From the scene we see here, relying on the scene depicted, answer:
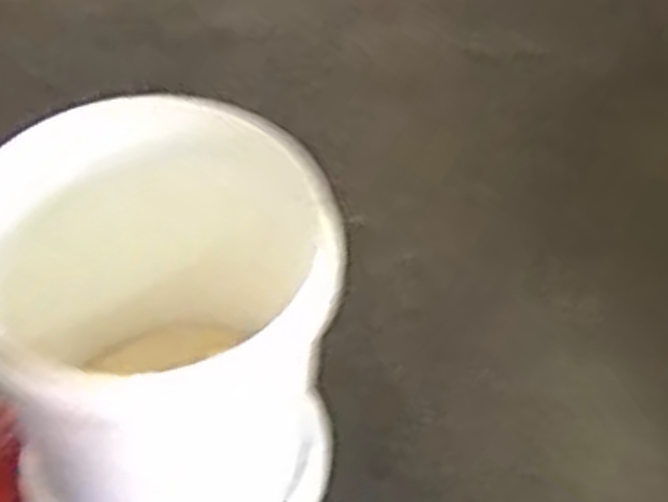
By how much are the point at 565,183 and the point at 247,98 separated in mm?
703

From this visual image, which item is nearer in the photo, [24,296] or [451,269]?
[24,296]

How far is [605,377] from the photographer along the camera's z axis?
172.7 centimetres

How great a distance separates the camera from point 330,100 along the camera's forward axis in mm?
2302

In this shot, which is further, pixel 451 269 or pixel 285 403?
pixel 451 269

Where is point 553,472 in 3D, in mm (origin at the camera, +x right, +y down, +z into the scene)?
(312, 314, 1589)

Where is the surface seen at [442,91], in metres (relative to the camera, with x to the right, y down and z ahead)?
(0.230, -0.335, 2.381)

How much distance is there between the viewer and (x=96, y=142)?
103.7 centimetres

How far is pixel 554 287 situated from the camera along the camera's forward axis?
1797mm

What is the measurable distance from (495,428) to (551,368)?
0.528 ft

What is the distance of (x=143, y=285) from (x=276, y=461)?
0.225 metres

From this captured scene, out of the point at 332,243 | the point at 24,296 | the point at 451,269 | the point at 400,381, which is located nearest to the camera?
the point at 332,243

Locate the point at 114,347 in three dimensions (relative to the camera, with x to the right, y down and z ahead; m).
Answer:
(-0.224, 0.099, 1.175)

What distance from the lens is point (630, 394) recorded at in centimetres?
171.9

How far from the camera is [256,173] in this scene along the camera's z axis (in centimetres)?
113.4

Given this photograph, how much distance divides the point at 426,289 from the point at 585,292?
0.901 ft

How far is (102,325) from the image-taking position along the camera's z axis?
1.157 metres

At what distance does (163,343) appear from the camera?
119.5 cm

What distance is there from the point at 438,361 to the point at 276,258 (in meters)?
0.527

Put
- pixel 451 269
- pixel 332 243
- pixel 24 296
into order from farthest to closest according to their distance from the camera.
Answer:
1. pixel 451 269
2. pixel 24 296
3. pixel 332 243

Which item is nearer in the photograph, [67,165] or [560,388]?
[67,165]

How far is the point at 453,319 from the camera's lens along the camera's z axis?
171.2 centimetres

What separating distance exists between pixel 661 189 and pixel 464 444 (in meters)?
0.591
